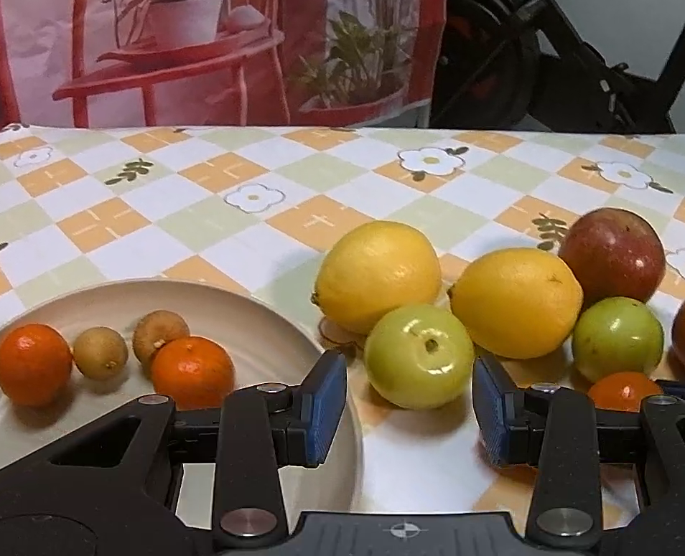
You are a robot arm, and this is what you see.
farther from camera (pixel (379, 171) vs pixel (536, 56)): pixel (536, 56)
viewer distance to pixel (113, 477) (inches): 3
pixel (406, 455)/pixel (446, 9) closer to camera: pixel (406, 455)
lens-to-pixel (378, 354) distance (inches): 9
lens-to-pixel (663, 158) distance (inches): 19
true distance pixel (536, 56) to pixel (663, 158) (inches): 34
pixel (406, 455) distance from pixel (379, 171) (inches): 10
pixel (113, 477) to pixel (446, 9) straight line (inches): 58
